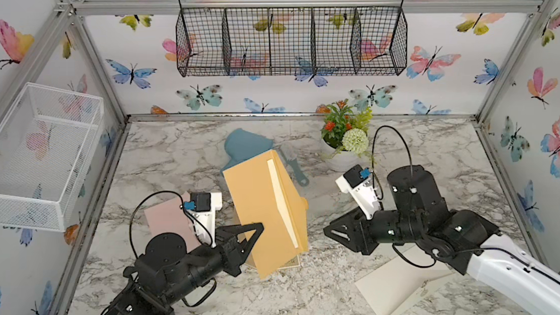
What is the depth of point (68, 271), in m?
0.964
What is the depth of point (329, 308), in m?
0.861
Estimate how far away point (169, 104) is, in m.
1.253
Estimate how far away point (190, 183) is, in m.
1.075
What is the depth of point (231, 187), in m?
0.666
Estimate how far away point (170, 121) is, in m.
1.246
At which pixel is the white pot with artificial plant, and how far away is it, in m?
(345, 141), 0.966 m
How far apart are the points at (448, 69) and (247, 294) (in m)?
0.856
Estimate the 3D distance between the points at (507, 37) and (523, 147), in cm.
30.9
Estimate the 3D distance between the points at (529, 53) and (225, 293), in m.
1.022
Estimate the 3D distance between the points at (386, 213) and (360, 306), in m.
0.321
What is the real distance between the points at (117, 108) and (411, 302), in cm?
101.3
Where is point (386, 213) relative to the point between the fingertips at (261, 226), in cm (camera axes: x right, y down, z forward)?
21.9, -3.2, -5.4
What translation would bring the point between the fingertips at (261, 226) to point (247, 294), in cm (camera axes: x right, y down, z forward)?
-4.3, 18.9, 17.4
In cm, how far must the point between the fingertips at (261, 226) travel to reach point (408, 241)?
26.1
